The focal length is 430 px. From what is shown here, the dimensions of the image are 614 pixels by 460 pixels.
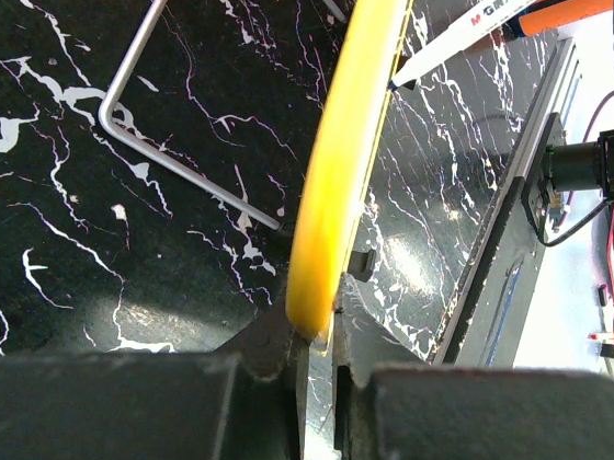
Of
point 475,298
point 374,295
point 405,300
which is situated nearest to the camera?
point 374,295

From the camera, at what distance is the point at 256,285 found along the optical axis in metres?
0.234

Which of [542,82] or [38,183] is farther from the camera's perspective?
[542,82]

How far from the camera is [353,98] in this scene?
88mm

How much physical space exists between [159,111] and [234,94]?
0.044 metres

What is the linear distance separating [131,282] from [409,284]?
22.2cm

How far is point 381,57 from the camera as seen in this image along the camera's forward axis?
9.0cm

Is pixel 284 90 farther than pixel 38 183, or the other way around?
pixel 284 90

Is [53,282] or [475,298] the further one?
[475,298]

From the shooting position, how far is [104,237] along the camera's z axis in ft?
0.592

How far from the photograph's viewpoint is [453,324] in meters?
0.393

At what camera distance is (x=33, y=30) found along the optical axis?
0.538 feet

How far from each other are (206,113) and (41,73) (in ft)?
0.235

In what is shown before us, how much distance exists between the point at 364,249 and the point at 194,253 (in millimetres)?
132

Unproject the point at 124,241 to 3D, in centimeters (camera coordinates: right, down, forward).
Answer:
(-7.8, 0.5, 18.6)

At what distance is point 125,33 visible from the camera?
0.617 ft

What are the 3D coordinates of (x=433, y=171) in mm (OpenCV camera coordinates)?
(112, -52, 372)

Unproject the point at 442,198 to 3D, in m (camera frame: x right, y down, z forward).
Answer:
(0.123, -0.028, 0.382)

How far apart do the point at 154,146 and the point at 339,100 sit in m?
0.132

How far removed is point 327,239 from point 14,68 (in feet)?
0.475

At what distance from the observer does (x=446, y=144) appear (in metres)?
0.389

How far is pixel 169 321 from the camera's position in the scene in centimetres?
20.0

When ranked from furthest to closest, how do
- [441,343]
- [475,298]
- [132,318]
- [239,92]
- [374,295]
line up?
[475,298] > [441,343] > [374,295] > [239,92] > [132,318]
